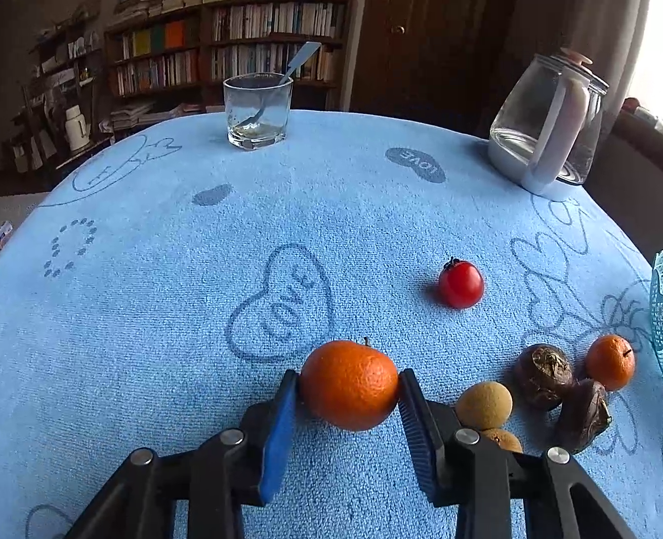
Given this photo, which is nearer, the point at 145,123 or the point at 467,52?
the point at 467,52

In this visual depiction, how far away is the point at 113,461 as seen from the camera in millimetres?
96

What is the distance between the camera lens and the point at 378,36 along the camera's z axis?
4.616 ft

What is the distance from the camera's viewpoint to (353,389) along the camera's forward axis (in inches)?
3.96

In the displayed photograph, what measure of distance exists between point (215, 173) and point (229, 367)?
0.193 metres

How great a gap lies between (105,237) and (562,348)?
0.340m

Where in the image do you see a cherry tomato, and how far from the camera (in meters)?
(461, 283), 0.172 meters

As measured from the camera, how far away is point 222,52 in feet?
4.632

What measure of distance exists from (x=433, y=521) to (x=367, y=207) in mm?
215

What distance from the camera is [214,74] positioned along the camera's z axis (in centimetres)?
150.4

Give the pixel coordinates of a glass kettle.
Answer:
(549,126)

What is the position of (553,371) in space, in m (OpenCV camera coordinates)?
(0.117, 0.052, 0.127)

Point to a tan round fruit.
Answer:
(483, 403)

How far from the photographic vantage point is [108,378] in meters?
0.124

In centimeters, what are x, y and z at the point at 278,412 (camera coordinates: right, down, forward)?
(-1.7, 4.4, 8.9)

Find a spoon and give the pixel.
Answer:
(257, 110)

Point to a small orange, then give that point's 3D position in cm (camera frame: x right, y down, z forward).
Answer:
(611, 361), at (17.5, 5.3, 12.9)

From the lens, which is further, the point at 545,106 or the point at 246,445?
the point at 545,106

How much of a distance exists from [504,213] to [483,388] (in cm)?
20.5

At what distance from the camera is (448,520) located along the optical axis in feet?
0.310

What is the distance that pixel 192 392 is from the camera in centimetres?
12.8

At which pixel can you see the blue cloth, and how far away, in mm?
(150, 292), 165 mm

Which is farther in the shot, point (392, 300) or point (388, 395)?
point (392, 300)
